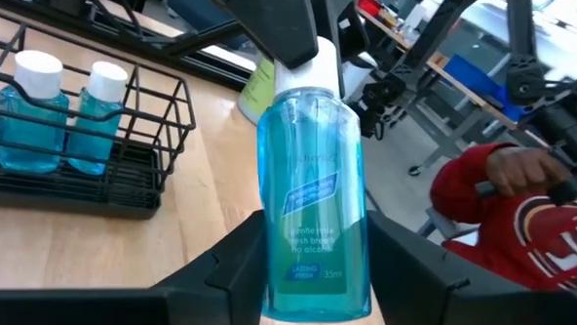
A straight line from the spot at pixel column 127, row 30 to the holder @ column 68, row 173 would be 296 millimeters long.
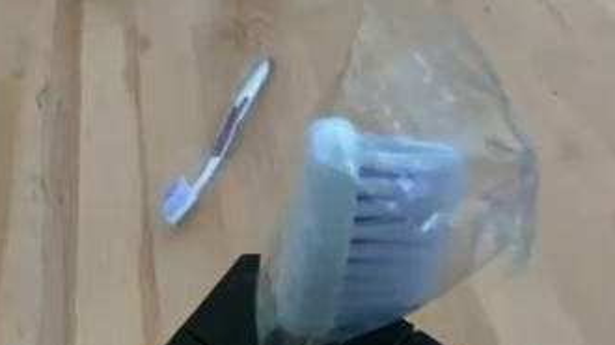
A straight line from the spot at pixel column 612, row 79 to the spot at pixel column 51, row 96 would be 446 millimeters long.
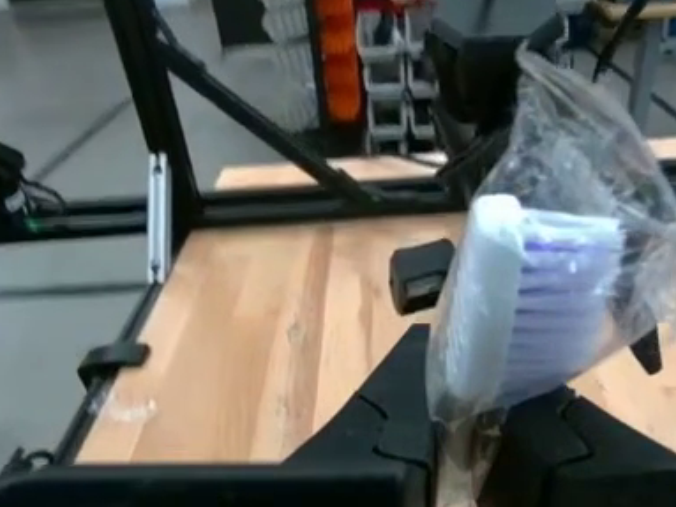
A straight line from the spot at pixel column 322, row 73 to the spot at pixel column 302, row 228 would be 2094 millimeters long.
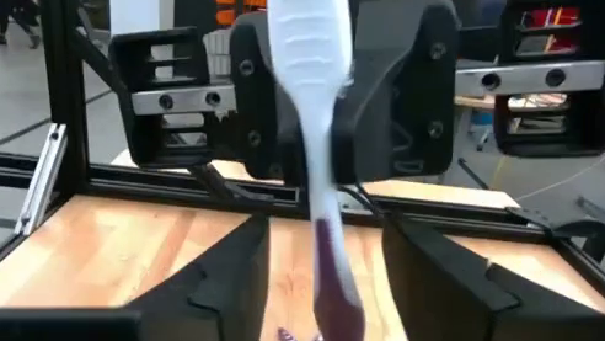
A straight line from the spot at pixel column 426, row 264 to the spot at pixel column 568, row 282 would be 579 millimeters long.
